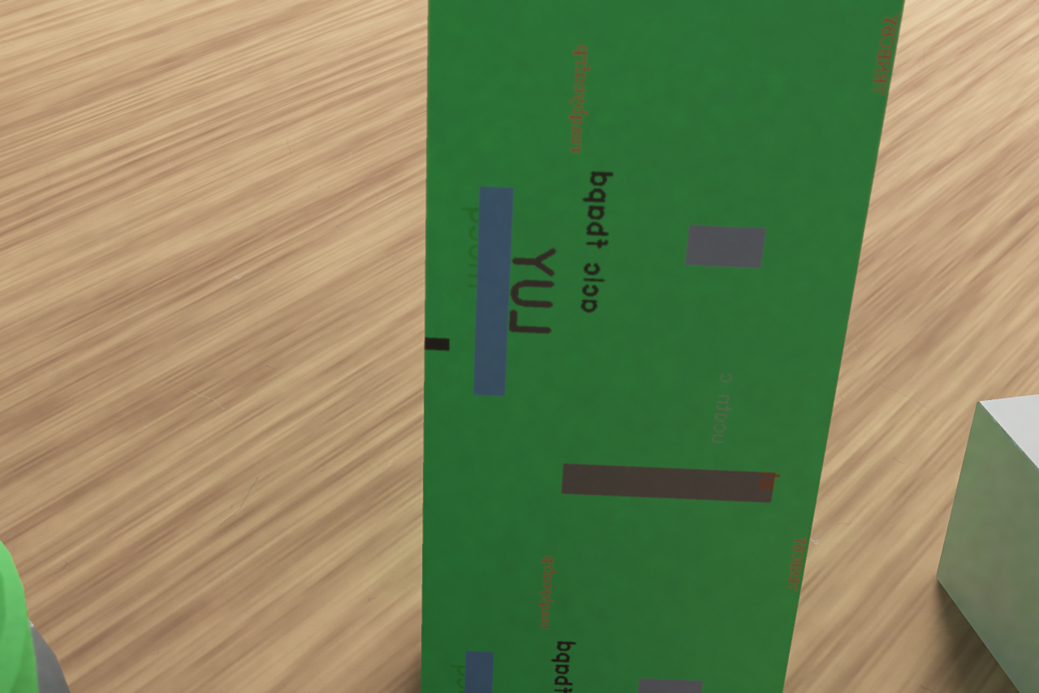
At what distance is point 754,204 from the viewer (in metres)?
0.240

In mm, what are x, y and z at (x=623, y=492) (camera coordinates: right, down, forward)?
(18, 25, 270)

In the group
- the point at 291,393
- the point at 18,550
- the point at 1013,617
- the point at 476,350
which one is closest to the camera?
the point at 476,350

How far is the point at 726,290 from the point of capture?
0.248 metres

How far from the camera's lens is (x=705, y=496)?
10.62 inches

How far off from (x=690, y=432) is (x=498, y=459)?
33 millimetres

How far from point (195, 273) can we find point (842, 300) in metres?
0.319

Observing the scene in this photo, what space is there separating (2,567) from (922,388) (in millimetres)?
353

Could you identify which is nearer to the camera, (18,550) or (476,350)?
(476,350)

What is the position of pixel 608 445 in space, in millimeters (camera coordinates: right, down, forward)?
(15, 17, 265)

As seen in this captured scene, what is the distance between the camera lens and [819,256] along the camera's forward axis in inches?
9.64

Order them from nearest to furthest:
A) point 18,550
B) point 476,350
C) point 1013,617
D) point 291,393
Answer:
1. point 476,350
2. point 1013,617
3. point 18,550
4. point 291,393

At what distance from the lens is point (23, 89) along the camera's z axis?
2.127 feet

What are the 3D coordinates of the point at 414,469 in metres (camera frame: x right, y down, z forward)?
(-0.029, 0.034, 0.437)

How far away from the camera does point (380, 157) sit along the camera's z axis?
0.607 meters

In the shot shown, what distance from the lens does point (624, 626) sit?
11.25 inches

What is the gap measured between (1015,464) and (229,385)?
0.228 m

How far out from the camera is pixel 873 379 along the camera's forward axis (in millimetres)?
486

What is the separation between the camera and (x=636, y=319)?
25.1cm

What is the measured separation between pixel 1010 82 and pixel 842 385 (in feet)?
0.918

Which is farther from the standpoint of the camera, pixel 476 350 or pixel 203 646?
pixel 203 646

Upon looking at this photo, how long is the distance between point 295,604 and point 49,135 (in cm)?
29.7
